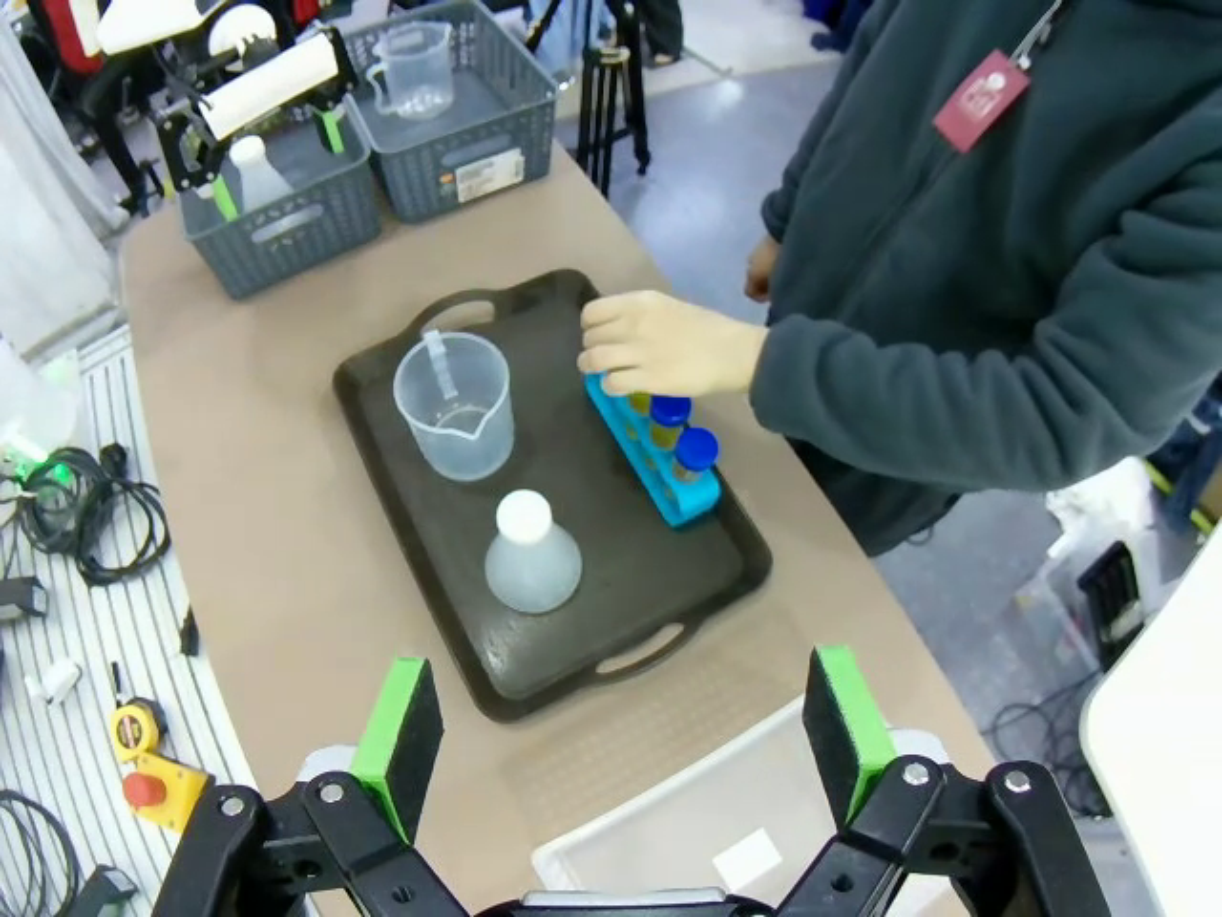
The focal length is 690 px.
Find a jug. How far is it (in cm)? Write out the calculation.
Location: (451, 381)
Edges: (453, 333), (453, 478)
Size in pixels = 478 - 333 = 145 px
True size: about 12.7 cm
Depth = focal length * true size / size in pixels = 690 * 12.7 / 145 = 60.4 cm
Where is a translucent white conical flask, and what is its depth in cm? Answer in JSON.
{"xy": [531, 564], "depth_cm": 52.1}
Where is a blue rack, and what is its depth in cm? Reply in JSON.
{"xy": [680, 501], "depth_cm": 58.8}
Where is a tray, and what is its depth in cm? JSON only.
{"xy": [655, 577], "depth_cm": 61.4}
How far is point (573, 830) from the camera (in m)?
0.52
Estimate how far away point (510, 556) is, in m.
0.52
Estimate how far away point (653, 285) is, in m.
0.75
